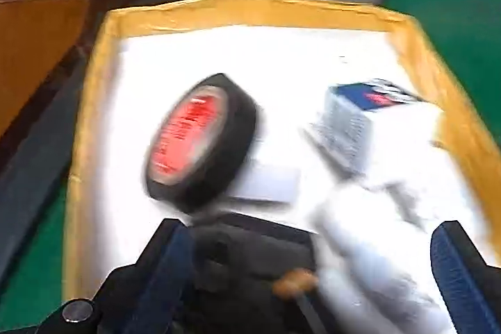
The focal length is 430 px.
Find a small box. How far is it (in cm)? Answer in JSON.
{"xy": [372, 124], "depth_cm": 17.0}
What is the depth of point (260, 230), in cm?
15.9
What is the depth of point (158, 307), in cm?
8.3
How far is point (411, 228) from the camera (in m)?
0.178
